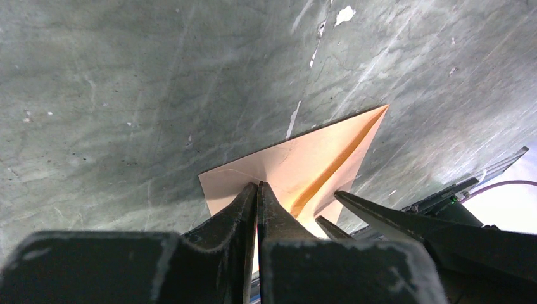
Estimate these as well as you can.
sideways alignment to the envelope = 0.030 m right
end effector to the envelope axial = 0.017 m
